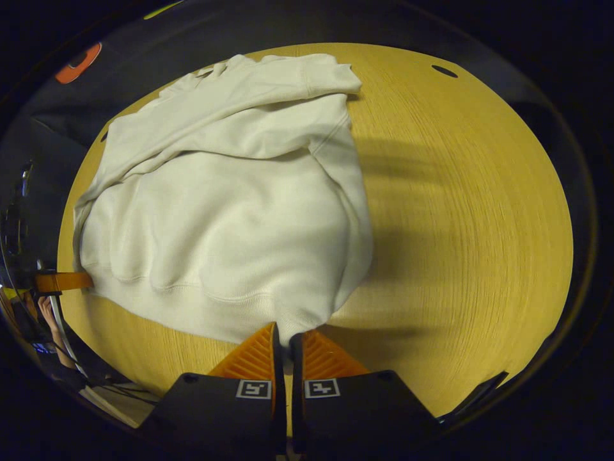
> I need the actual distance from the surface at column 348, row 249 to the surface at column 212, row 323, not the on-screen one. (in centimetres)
12.2 centimetres.
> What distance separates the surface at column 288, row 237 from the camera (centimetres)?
13.7 centimetres.
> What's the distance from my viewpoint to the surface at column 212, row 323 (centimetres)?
13.4 centimetres.
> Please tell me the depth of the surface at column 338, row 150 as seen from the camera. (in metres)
0.146 metres.
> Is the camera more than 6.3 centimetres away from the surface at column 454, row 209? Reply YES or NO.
YES.
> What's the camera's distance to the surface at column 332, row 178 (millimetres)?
144 millimetres.
